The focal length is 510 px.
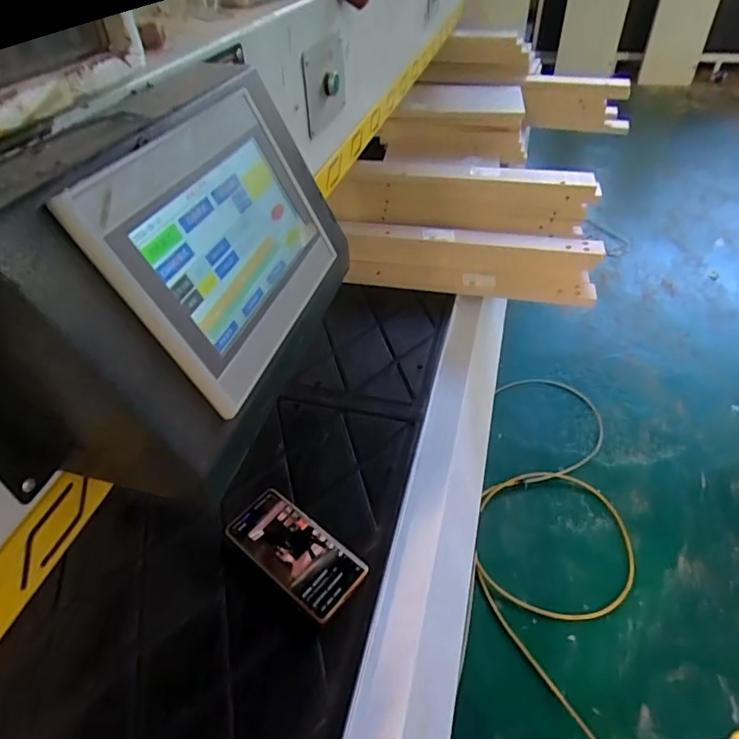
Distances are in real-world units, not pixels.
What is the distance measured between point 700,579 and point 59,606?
1.519 meters

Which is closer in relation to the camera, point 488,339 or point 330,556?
point 330,556

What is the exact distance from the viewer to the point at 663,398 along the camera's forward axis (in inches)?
74.70

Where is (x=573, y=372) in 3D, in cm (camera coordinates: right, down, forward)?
(79.2, 1.0, 196.6)

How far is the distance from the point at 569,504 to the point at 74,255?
5.287 feet

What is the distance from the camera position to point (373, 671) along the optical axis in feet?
1.803

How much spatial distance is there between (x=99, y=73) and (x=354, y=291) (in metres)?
0.641

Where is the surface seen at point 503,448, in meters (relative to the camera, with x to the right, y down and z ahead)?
(0.450, 0.265, 1.712)

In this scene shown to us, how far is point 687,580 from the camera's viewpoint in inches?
54.47

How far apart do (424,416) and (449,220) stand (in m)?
0.491

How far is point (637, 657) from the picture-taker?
4.110 ft

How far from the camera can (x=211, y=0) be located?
1.777ft

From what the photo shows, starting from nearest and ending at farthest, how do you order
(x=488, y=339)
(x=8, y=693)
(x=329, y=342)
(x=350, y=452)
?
(x=8, y=693) → (x=350, y=452) → (x=329, y=342) → (x=488, y=339)

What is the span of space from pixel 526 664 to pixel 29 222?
139.5 cm

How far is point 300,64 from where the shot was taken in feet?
1.912

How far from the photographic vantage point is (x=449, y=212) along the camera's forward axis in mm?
1026

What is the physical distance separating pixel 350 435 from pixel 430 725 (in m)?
0.357

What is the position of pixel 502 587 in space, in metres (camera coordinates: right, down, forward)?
(0.364, 0.597, 1.396)

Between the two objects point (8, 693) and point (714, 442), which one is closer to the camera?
point (8, 693)

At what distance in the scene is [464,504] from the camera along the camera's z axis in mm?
823

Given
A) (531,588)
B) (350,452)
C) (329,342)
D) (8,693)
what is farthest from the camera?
(531,588)

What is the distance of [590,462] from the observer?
65.97 inches

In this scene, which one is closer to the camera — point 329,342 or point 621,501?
point 329,342
